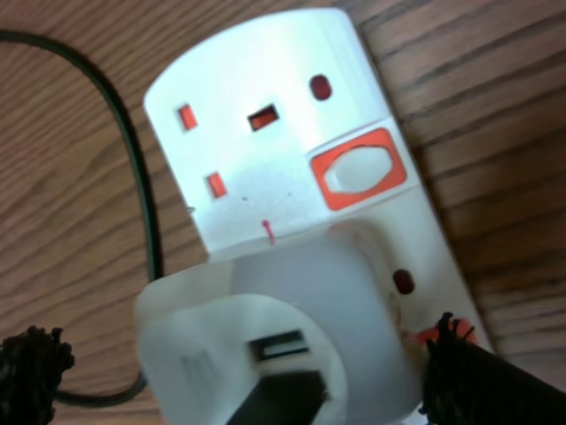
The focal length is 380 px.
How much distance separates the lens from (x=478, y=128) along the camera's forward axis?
0.370 ft

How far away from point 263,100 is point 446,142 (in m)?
0.055

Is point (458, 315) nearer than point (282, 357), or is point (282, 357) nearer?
point (282, 357)

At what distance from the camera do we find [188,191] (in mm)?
118

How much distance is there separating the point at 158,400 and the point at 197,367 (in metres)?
0.017

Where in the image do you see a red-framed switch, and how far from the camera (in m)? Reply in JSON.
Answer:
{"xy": [354, 170], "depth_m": 0.102}

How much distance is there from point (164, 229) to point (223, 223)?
0.166 feet

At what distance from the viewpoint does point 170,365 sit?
90mm

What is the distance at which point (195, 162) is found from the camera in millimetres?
116

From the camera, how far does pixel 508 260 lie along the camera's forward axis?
117mm

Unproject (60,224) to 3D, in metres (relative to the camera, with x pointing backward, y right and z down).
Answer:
(-0.176, -0.108, 0.006)

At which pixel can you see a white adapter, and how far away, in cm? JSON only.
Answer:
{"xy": [262, 312], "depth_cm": 7.9}

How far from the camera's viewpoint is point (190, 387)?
89mm

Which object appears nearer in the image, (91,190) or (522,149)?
(522,149)

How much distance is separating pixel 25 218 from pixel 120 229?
0.206 feet

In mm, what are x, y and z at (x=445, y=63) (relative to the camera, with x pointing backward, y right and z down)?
(-112, 46, -42)

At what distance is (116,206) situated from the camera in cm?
16.2

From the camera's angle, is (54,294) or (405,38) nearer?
(405,38)

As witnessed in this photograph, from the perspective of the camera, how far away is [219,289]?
0.084 m

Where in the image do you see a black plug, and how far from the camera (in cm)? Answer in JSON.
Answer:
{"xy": [287, 392], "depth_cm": 7.4}

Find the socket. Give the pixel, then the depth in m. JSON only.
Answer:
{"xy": [274, 130], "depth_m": 0.105}
